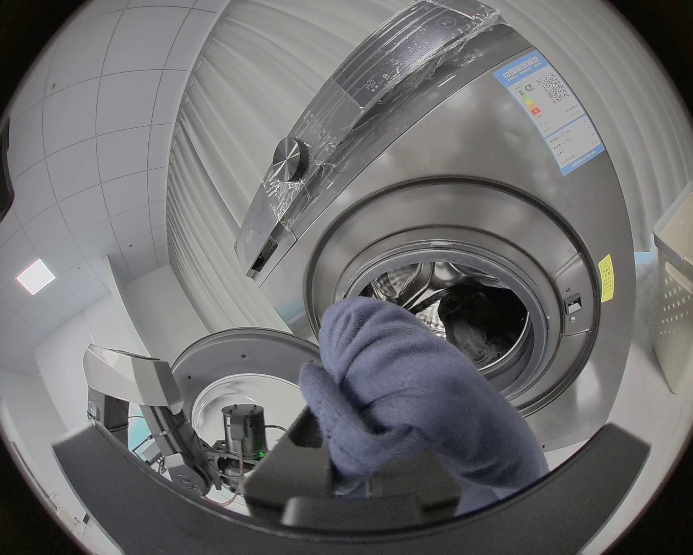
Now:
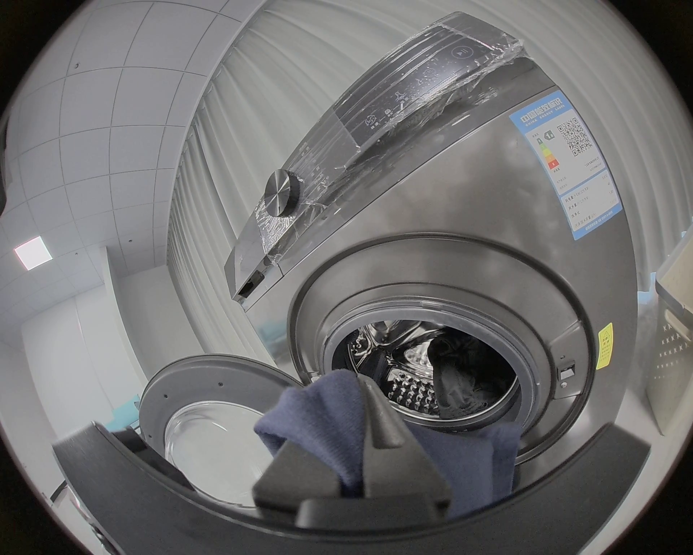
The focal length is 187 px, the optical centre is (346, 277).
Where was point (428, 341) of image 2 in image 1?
[437, 302]
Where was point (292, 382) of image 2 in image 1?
[312, 347]
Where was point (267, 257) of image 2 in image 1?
[280, 223]
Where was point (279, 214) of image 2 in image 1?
[290, 179]
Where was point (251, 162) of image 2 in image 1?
[244, 147]
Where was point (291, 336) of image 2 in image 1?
[308, 300]
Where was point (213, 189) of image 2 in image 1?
[208, 180]
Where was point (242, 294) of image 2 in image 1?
[255, 268]
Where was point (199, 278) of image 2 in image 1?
[204, 272]
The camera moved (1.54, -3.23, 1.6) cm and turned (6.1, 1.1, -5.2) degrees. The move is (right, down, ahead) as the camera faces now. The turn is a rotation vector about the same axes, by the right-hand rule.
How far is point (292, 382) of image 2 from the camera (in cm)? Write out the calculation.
In image 1: (312, 347)
Lens distortion: too large to triangulate
Depth by eye ≈ 31.9 cm
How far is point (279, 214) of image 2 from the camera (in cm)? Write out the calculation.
In image 1: (290, 179)
Lens distortion: too large to triangulate
Depth by eye ≈ 21.0 cm
